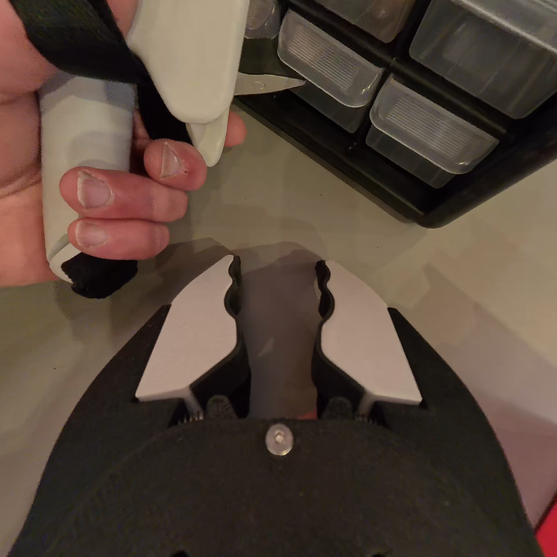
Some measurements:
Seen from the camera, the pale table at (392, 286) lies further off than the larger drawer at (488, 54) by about 2.6 inches.
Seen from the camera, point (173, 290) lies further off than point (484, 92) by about 2.0 inches.
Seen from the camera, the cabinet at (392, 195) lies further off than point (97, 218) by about 2.0 inches.
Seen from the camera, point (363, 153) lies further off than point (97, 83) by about 2.4 inches.
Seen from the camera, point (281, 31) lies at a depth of 4.5 inches.
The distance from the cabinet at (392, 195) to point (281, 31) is 4.0 inches.
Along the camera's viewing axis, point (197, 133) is 4.2 inches out.
